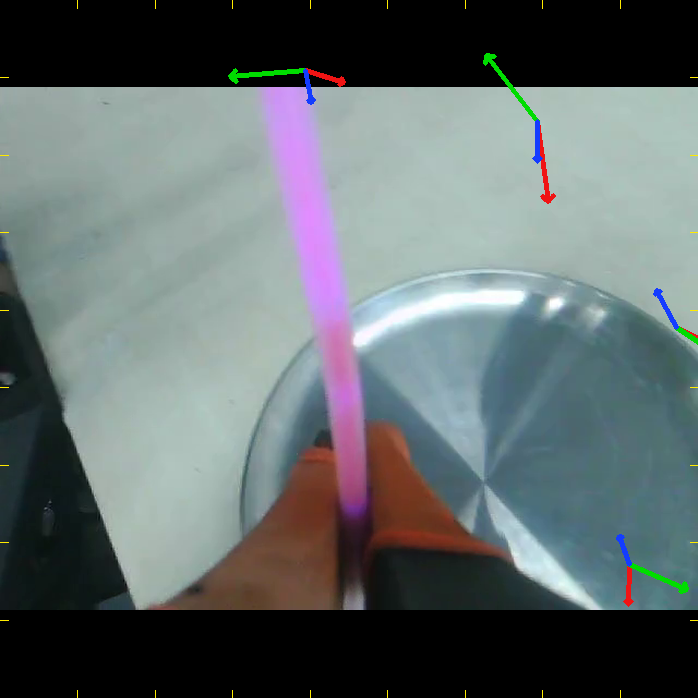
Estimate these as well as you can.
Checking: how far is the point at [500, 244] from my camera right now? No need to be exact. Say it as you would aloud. Three hundred sixty-eight millimetres.
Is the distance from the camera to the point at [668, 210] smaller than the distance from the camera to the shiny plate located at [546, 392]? No.
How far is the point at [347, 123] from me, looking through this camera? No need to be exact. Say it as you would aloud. Four hundred fifty-six millimetres.
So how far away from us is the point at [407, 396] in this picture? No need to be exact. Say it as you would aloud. Three hundred eleven millimetres.
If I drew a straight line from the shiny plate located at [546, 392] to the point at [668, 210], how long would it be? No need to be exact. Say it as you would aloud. One hundred sixty-one millimetres.
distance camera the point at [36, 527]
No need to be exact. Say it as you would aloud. Three hundred thirty-five millimetres.
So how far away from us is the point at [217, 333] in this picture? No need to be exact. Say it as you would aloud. Three hundred seventy-two millimetres.
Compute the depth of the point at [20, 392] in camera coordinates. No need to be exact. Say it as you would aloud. Three hundred sixty millimetres.
